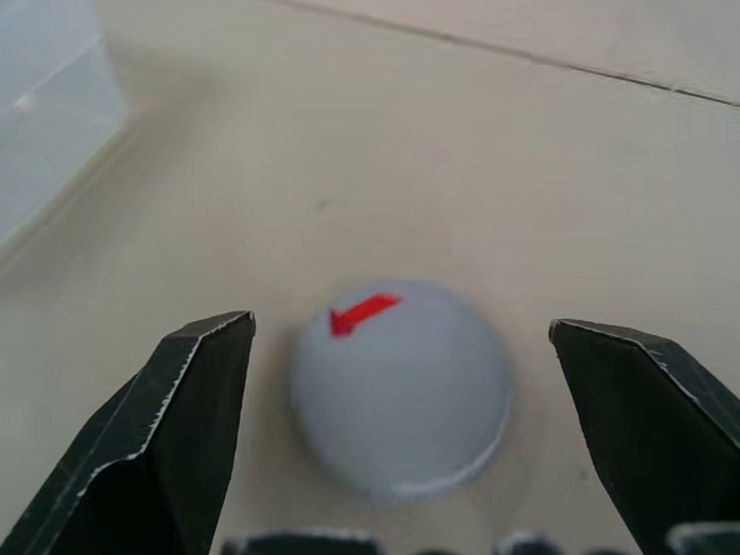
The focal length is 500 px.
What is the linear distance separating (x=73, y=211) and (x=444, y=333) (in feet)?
0.395

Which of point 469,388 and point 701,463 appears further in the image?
point 469,388

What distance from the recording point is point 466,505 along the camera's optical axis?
9.4 centimetres

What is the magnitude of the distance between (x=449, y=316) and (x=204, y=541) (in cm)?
6.8

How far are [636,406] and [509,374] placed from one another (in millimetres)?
37

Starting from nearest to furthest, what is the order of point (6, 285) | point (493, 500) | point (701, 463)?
point (701, 463)
point (493, 500)
point (6, 285)

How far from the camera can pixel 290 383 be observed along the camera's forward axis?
107 millimetres

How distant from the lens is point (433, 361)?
10.5cm

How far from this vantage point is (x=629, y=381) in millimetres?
75

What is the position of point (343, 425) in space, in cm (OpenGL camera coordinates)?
(-0.5, -3.0, -9.8)

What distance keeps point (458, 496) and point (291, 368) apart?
0.044m

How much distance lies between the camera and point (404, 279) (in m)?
0.123

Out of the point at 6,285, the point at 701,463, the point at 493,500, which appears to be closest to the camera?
the point at 701,463

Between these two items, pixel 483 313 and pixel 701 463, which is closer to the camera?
pixel 701 463

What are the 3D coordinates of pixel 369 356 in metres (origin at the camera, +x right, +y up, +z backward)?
(0.000, -0.017, -0.105)

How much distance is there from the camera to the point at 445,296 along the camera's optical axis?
0.386 ft

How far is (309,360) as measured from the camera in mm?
107

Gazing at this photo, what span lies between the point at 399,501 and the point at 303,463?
2.0cm

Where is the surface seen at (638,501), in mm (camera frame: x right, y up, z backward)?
(41, -34, -74)

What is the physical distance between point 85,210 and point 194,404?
0.365 feet

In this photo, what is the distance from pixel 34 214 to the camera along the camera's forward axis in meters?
0.151

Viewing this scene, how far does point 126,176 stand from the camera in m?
0.158

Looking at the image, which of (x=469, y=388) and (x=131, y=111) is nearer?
(x=469, y=388)
